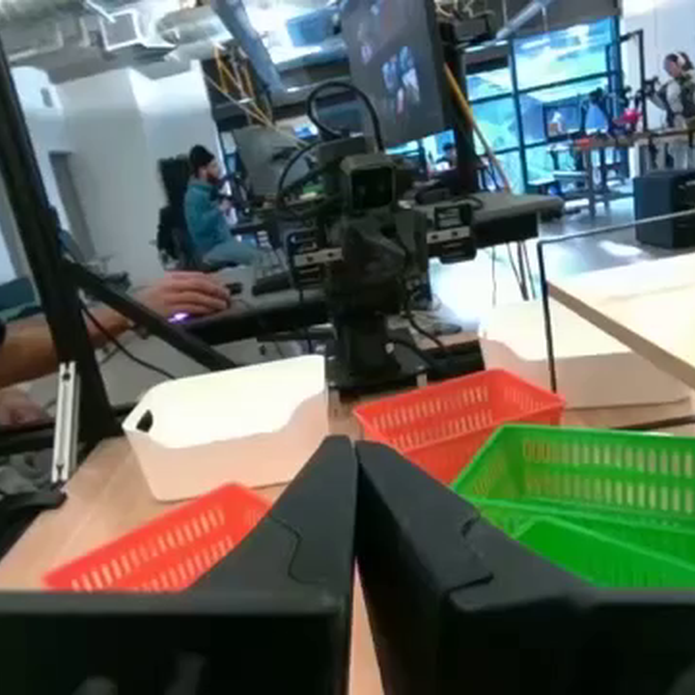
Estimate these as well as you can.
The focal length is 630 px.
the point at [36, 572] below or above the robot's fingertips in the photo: below
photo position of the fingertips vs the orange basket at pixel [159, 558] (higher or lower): higher
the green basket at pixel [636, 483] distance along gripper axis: 27.1 cm
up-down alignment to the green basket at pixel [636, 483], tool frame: down by 17.6 cm
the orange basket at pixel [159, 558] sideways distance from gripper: left by 11.1 cm
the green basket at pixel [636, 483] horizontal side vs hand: right
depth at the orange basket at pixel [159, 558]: 44.1 cm
